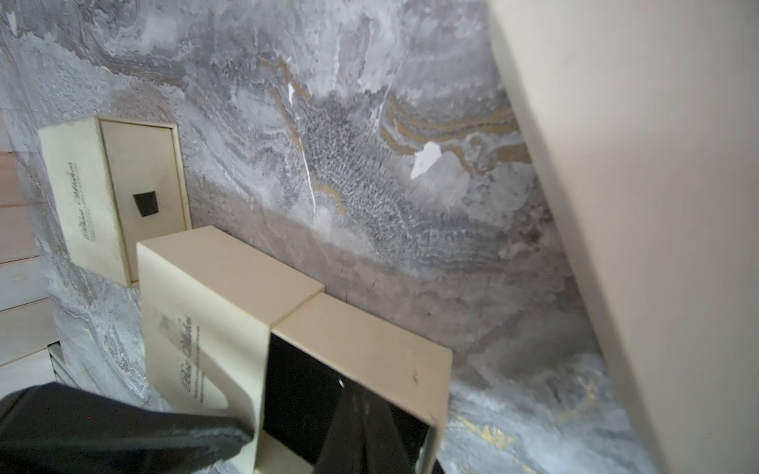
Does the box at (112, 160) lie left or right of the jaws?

It's left for the box at (112, 160).

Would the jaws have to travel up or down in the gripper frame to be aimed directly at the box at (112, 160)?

Move up.

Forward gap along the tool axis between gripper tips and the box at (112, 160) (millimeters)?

65 millimeters in the pointing direction.

